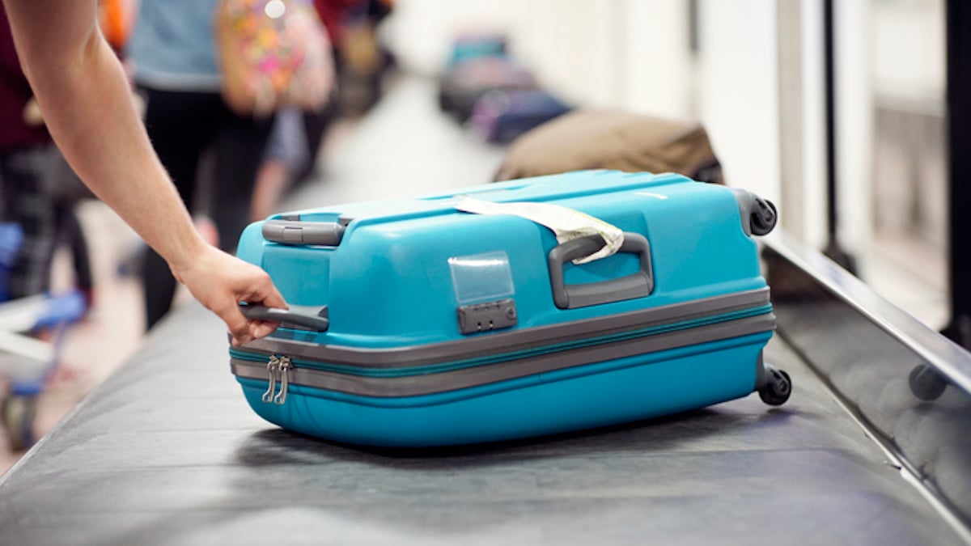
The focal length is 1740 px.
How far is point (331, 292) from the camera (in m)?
2.06
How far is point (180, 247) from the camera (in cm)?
201.9
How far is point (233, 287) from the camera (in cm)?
203.7
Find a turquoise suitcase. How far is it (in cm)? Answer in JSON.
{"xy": [509, 311], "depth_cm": 204.9}
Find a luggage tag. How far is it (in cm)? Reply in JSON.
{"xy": [554, 222], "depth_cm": 206.5}
